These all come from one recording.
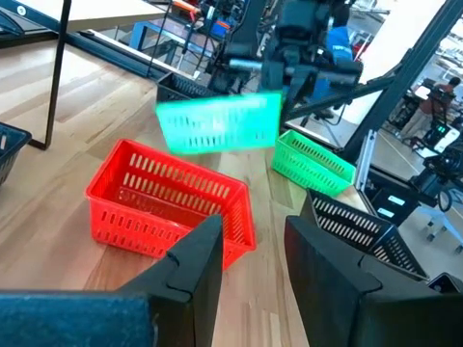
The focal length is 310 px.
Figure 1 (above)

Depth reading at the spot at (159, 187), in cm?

36.8 centimetres.

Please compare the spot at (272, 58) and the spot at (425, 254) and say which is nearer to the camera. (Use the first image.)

The spot at (272, 58).

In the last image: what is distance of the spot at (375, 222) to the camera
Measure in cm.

47.3 centimetres.

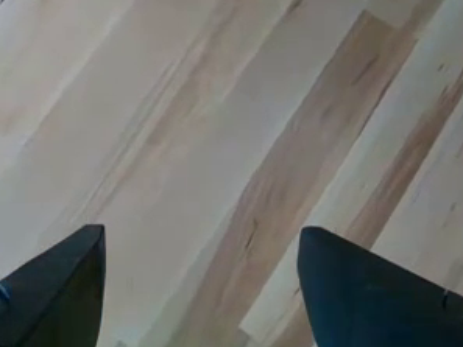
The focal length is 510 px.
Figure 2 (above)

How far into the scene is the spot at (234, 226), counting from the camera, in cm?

33.2 centimetres.

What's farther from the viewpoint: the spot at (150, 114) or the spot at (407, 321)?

The spot at (150, 114).

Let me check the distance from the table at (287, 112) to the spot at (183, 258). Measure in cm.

12.1 centimetres.

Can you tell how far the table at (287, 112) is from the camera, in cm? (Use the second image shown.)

35.0 centimetres.

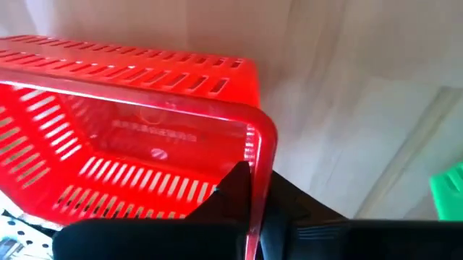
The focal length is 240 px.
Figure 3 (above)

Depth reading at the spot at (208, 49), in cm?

12.0 centimetres.

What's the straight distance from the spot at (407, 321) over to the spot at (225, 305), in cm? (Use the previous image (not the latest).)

25.9 centimetres.

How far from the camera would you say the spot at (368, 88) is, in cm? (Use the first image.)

72.2 centimetres.

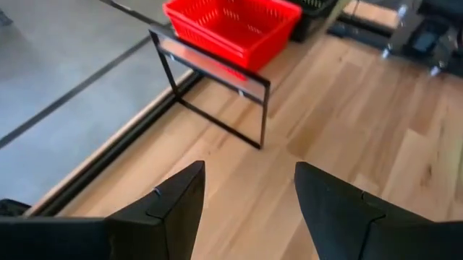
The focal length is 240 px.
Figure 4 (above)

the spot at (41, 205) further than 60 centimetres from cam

No.

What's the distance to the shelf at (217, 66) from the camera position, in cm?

33.4 centimetres.

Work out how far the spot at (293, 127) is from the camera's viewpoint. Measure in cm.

45.9 centimetres.

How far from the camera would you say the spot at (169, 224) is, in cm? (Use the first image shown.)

26.5 centimetres.

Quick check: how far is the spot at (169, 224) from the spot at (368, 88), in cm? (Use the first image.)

63.6 centimetres.

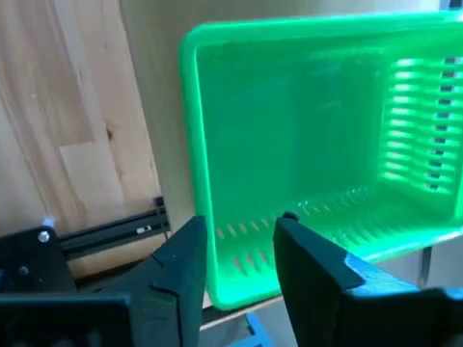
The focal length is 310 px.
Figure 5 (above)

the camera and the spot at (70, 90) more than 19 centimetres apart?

Yes.

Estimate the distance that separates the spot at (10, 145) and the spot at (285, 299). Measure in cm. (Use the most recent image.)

28.4 centimetres.

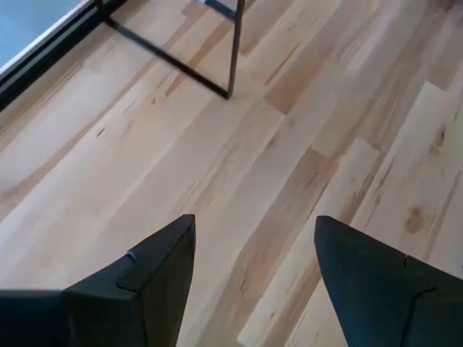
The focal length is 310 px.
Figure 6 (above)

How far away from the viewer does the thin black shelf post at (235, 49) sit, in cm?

31.3 centimetres.

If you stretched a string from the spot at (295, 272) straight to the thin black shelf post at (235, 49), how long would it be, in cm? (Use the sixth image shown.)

24.4 centimetres.

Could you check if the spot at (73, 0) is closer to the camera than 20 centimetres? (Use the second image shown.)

No.

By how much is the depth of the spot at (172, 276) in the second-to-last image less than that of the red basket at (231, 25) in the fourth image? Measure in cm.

33.3 centimetres.

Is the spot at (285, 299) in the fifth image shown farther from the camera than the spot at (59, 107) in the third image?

No.

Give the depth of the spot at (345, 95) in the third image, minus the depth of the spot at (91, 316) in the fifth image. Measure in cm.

8.8 centimetres.

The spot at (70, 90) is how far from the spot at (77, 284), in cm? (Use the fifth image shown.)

19.9 centimetres.

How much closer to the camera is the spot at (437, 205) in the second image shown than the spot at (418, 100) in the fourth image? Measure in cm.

13.6 centimetres.

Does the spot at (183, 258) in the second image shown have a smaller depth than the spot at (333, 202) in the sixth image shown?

Yes.

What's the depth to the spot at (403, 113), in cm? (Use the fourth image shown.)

47.3 centimetres.

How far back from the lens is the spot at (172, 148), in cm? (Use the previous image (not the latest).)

17.7 centimetres.

